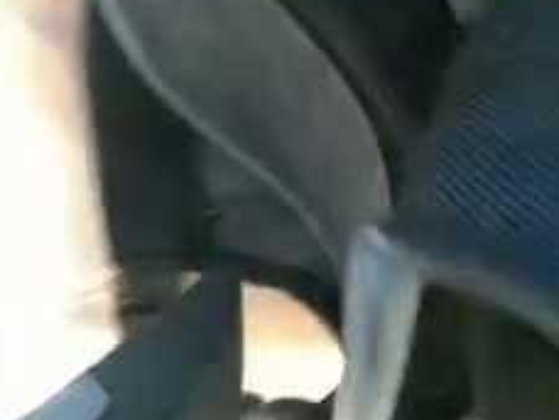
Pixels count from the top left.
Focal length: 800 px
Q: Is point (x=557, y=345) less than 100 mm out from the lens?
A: Yes.
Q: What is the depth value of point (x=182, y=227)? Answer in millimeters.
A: 247 mm.
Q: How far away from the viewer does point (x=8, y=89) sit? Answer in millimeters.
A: 253 mm.
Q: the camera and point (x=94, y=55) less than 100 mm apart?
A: No.
